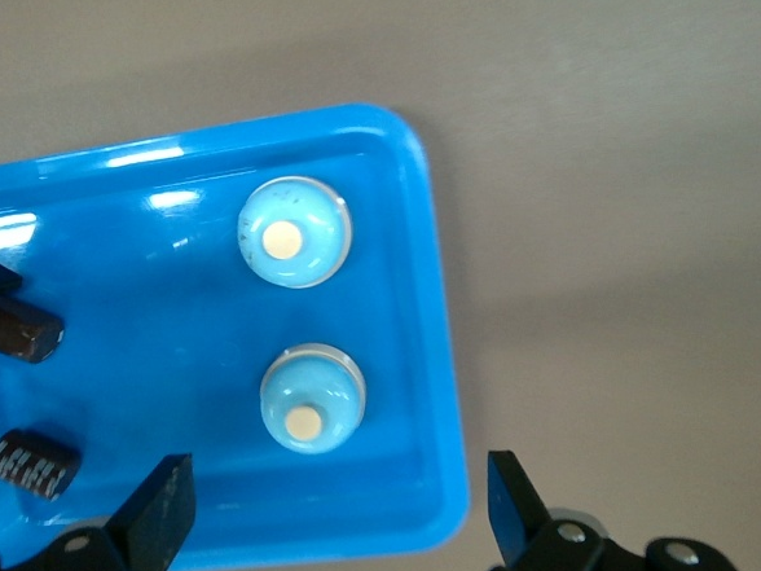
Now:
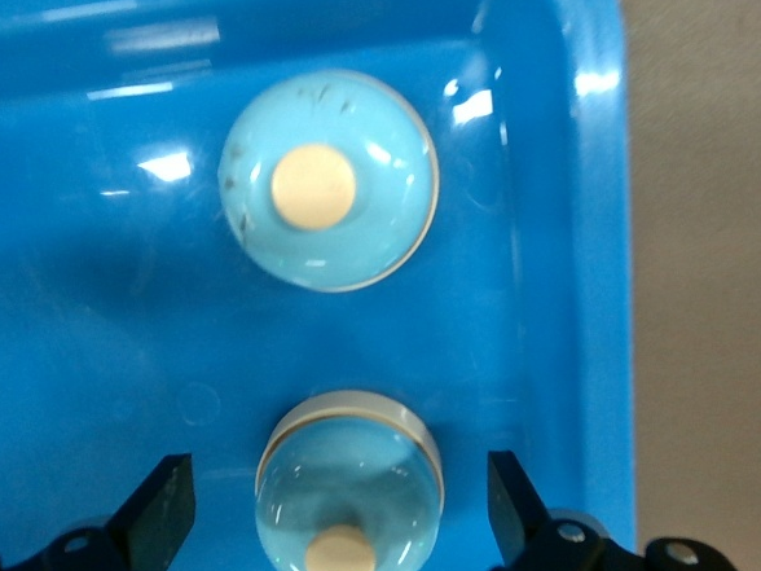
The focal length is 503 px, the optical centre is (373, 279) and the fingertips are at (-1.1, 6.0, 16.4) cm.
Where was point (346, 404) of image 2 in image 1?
[309, 349]
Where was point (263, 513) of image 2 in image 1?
[264, 404]
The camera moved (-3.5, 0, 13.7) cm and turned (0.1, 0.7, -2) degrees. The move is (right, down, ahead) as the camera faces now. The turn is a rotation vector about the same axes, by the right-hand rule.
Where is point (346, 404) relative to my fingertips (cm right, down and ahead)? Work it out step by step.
In image 1: (309, 349)
Lens distortion: small
Without the rotation = (309, 349) rotated by (-0.1, -0.7, 2) degrees = (300, 348)
Shift in y = 348 - 404 = -56 px
Pixels from centre = 348 - 279 = 69 px
Depth = (focal length × move down - pixels from centre × move ahead) / shift = (503 × 0 - 69 × 13.7) / (-56) = (0 - 945.3) / (-56) = -945.3 / (-56) = 16.9 cm
Right of the camera = (x - centre x) × depth / focal length = (346 - 373) × 16.9 / 503 = -0.9 cm
Down from the camera = (y - centre y) × depth / focal length = (404 - 279) × 16.9 / 503 = 4.2 cm
From the fingertips = (right, down, depth) - fingertips = (-0.9, 4.2, 16.9) - (-1.1, 6.0, 16.4) = (0.2, -1.8, 0.5) cm
Would closing now pinch that exact spot? maybe
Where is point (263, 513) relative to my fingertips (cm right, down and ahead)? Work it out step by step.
In image 1: (264, 404)
Lens distortion: small
Without the rotation = (264, 404) rotated by (-0.1, -0.7, 2) degrees = (253, 401)
Shift in y = 401 - 513 = -112 px
Pixels from centre = 401 - 279 = 122 px
Depth = (focal length × move down - pixels from centre × move ahead) / shift = (503 × 0 - 122 × 13.7) / (-112) = (0 - 1671.4) / (-112) = -1671.4 / (-112) = 14.9 cm
Right of the camera = (x - centre x) × depth / focal length = (263 - 373) × 14.9 / 503 = -3.3 cm
Down from the camera = (y - centre y) × depth / focal length = (513 - 279) × 14.9 / 503 = 6.9 cm
From the fingertips = (right, down, depth) - fingertips = (-3.3, 6.9, 14.9) - (-1.1, 6.0, 16.4) = (-2.2, 0.9, -1.5) cm
Would closing now pinch that exact spot? maybe
